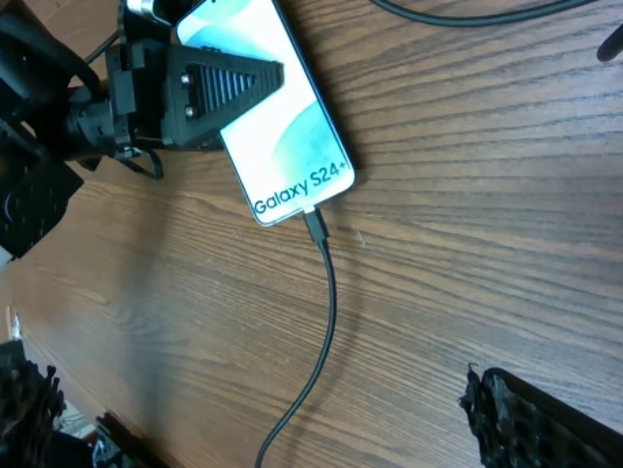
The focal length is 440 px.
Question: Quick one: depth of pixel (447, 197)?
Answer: 25.8 centimeters

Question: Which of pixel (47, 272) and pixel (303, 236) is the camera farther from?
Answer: pixel (47, 272)

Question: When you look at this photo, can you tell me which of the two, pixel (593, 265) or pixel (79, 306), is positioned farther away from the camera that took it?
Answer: pixel (79, 306)

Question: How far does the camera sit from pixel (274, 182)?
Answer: 28.9 centimeters

